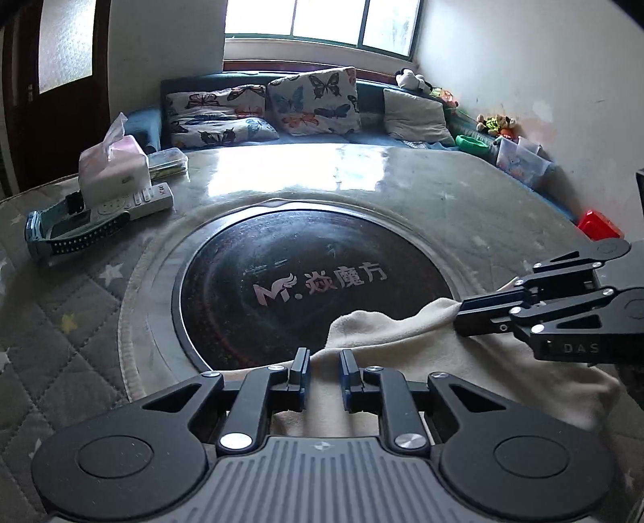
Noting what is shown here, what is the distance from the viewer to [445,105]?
2.149 meters

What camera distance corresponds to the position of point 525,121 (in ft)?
5.597

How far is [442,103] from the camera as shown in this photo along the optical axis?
214.3 cm

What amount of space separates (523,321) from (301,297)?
0.157 meters

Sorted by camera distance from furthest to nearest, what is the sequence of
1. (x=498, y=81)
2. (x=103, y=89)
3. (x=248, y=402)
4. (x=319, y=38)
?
(x=319, y=38)
(x=498, y=81)
(x=103, y=89)
(x=248, y=402)

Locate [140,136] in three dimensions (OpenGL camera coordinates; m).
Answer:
(-0.749, 0.601, -0.945)

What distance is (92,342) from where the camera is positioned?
0.159 metres

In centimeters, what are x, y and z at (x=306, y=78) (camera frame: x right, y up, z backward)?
(-11.2, 130.5, -158.4)

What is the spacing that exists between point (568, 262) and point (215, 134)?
1.581 meters

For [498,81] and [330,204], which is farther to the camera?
[498,81]

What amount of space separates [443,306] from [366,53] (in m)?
3.074

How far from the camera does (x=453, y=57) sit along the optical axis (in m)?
2.071

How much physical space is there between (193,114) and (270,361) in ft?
5.626

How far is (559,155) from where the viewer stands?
1541 millimetres

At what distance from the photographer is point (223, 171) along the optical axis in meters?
0.377

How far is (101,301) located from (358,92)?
7.261 ft

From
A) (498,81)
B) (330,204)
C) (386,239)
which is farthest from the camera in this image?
(498,81)

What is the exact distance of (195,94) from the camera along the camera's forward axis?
137.9cm

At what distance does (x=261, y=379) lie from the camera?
9.6 centimetres

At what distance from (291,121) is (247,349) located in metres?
1.809

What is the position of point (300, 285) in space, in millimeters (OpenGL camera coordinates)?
(-18, -2, -237)

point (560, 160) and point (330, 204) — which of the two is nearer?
point (330, 204)

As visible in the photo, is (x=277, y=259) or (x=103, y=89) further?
(x=103, y=89)
